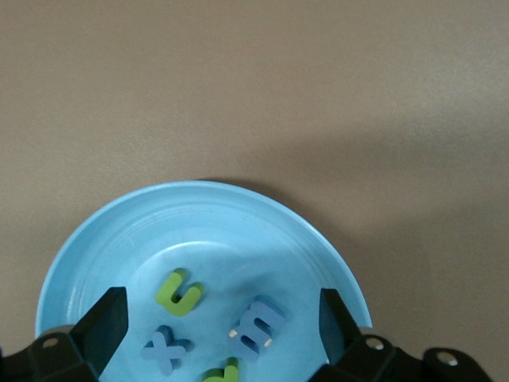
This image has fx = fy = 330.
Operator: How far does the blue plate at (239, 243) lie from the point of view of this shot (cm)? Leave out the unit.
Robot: 20.2
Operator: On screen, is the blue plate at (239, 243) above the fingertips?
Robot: yes
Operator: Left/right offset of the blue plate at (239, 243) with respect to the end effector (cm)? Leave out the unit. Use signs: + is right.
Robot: 0.8
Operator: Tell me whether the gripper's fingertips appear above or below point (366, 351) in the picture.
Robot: above
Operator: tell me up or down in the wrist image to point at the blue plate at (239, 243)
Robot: up
